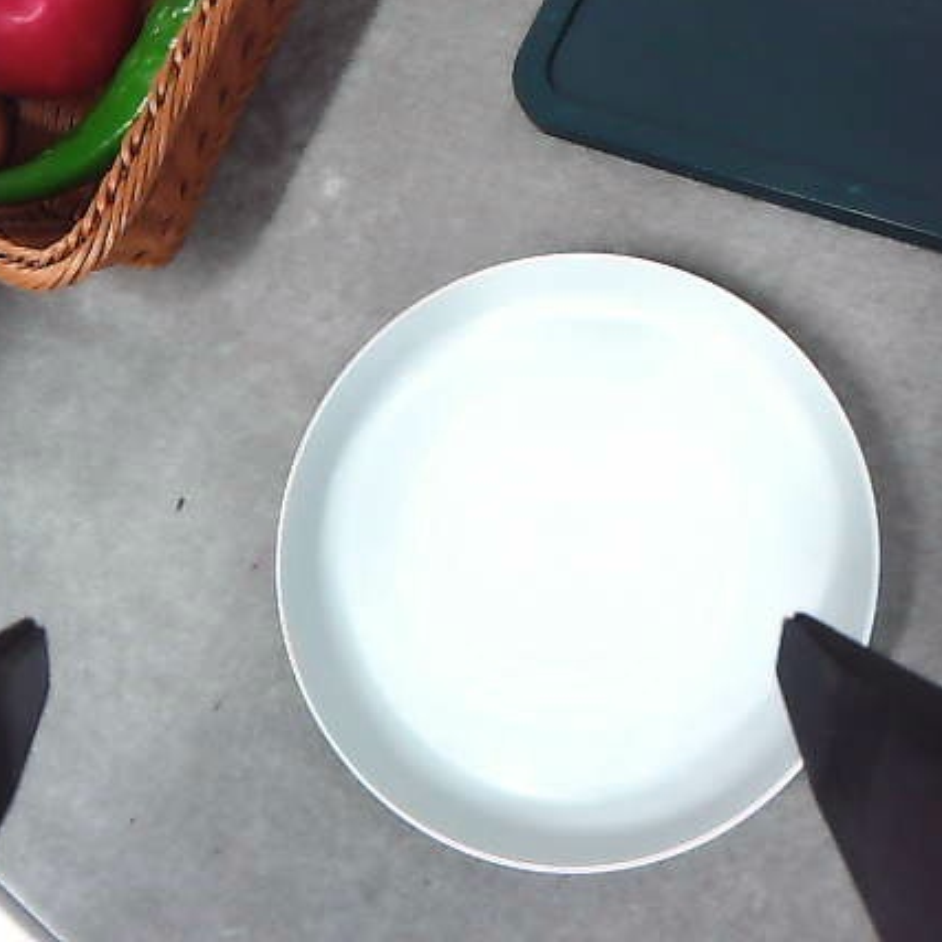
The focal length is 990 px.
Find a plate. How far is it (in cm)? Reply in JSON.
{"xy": [574, 557], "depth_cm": 31.1}
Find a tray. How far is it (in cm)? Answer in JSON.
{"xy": [839, 60], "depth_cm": 31.7}
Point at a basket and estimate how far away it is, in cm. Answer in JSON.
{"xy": [164, 168], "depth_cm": 37.8}
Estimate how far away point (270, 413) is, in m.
0.376
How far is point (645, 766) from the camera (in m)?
0.285
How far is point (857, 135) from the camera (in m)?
0.308
